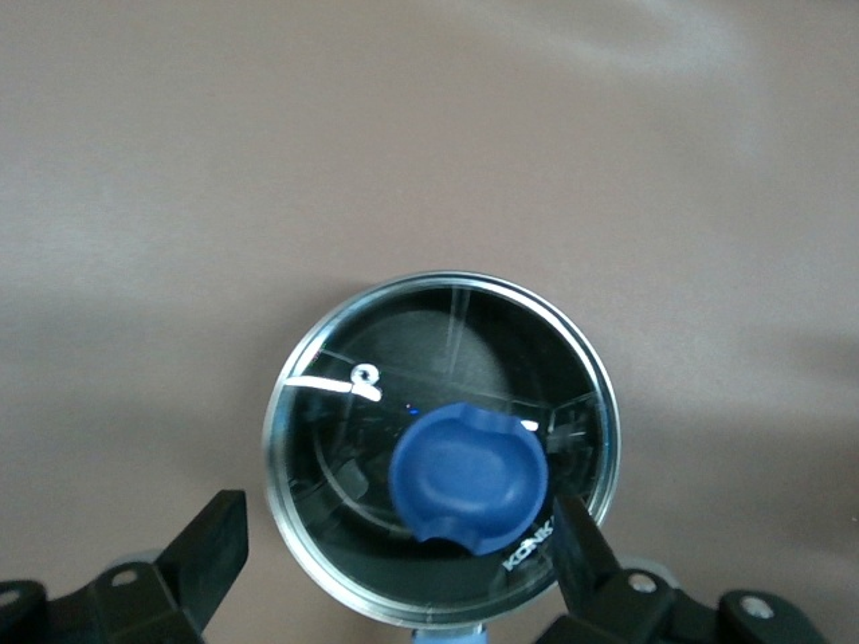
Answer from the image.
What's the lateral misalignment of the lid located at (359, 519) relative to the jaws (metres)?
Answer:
Close to 0.032m left.
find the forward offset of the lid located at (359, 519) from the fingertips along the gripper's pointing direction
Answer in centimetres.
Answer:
That'd be 12.4cm.
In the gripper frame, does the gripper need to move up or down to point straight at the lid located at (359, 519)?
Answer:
The gripper should go down.
